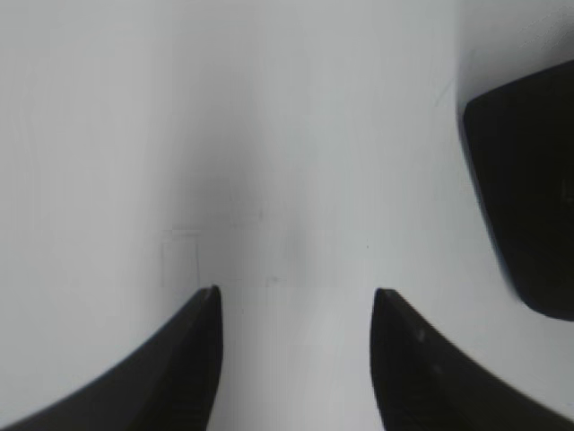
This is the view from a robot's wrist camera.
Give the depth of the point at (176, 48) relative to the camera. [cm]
32.0 cm.
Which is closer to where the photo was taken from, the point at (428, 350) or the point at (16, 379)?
The point at (428, 350).
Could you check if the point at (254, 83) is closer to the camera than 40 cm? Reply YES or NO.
YES.
